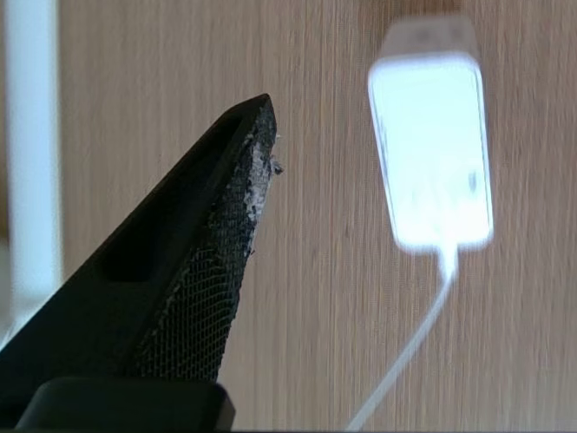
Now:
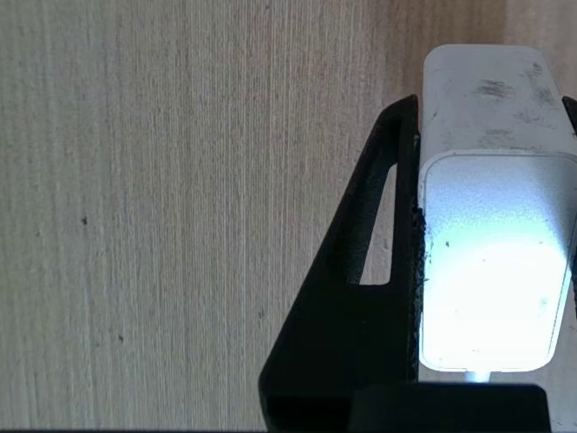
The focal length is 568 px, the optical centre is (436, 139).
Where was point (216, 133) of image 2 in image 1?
[282, 105]
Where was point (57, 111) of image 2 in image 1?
[167, 92]
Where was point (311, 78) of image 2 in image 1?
[353, 60]
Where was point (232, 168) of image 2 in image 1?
[293, 132]
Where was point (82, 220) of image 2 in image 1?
hidden
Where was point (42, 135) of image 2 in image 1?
[155, 111]
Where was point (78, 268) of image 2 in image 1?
hidden
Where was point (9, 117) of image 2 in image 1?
[132, 98]
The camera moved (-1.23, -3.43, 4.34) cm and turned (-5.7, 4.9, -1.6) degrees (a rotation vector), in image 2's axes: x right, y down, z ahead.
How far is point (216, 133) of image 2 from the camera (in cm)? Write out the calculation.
Match in image 1: (282, 105)
Lens distortion: small
Corrected for the turn = (282, 105) rotated by (5.7, -4.9, 1.6) degrees = (228, 41)
Shift in y = 41 − 133 = -92 px
Pixels from centre = 41 − 139 = -98 px
Depth = (focal length × move down − pixels from centre × move ahead) / shift = (568 × (-3.43) − (-98) × 4.34) / (-92) = (-1948.24 − (-425.32)) / (-92) = -1522.92 / (-92) = 16.6 cm
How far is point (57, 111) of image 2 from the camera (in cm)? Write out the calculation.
Match in image 1: (167, 92)
Lens distortion: small
Corrected for the turn = (167, 92) rotated by (5.7, -4.9, 1.6) degrees = (103, 22)
Shift in y = 22 − 111 = -89 px
Pixels from centre = 22 − 139 = -117 px
Depth = (focal length × move down − pixels from centre × move ahead) / shift = (568 × (-3.43) − (-117) × 4.34) / (-89) = (-1948.24 − (-507.78)) / (-89) = -1440.46 / (-89) = 16.2 cm
